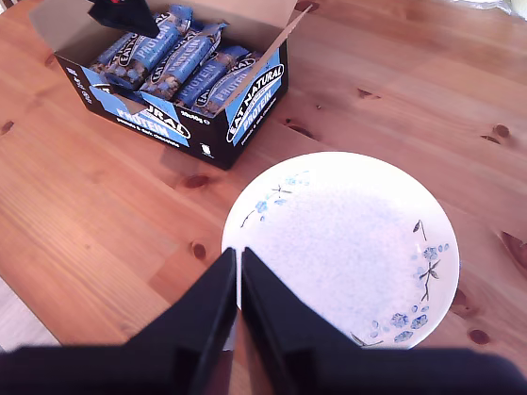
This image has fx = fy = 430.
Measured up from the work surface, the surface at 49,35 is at 4.0 in.
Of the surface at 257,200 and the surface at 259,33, the surface at 259,33 is higher.
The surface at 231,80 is 2.6 in above the work surface.
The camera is 14.8 in above the work surface.
